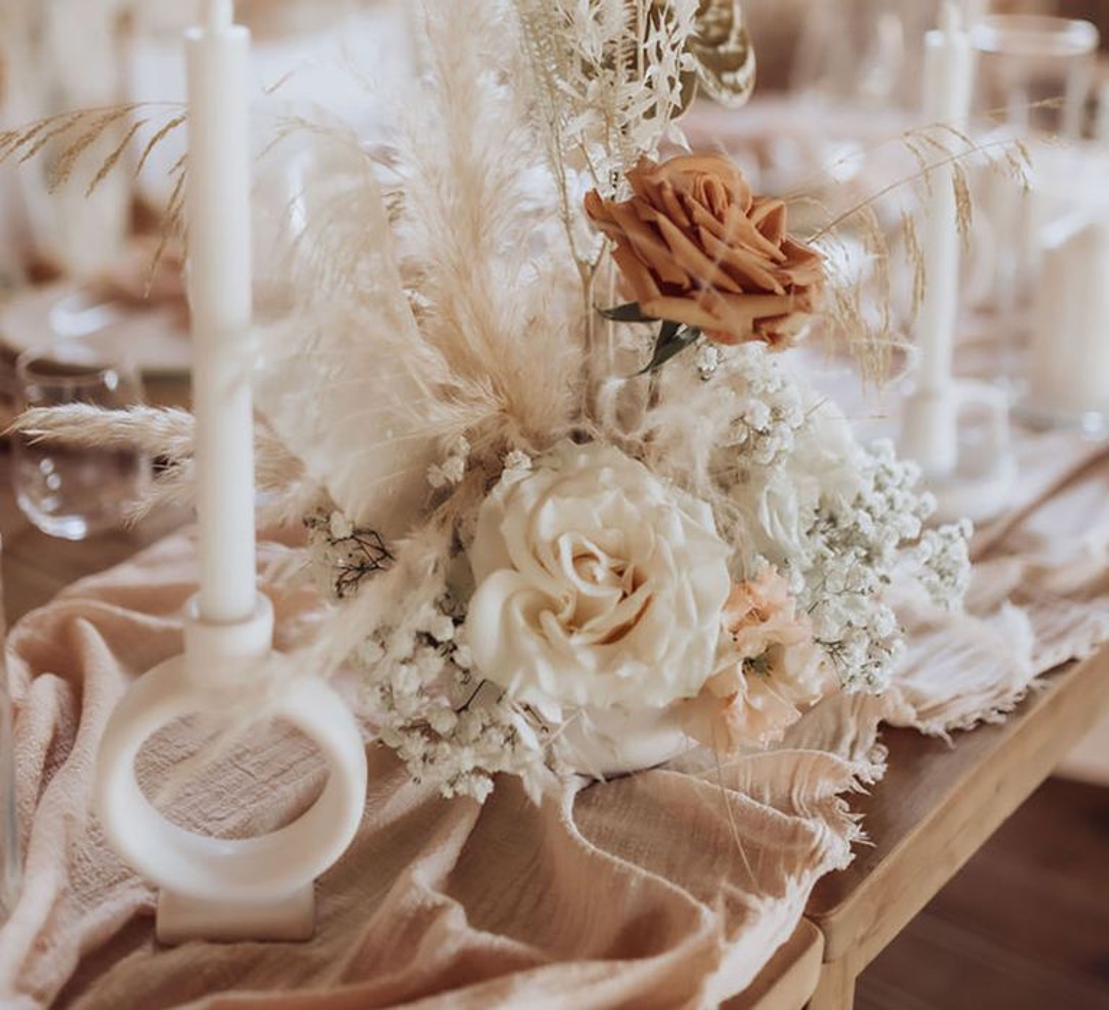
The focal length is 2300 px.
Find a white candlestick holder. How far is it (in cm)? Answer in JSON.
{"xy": [223, 864], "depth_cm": 82.7}
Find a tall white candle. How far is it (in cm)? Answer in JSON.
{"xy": [940, 199], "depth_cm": 115.0}
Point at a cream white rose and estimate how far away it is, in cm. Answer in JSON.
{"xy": [597, 585], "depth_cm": 80.1}
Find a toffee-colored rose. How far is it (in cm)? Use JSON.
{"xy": [709, 250], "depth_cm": 78.6}
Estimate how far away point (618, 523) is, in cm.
80.9
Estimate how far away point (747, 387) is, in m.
0.869
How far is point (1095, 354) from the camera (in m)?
1.328
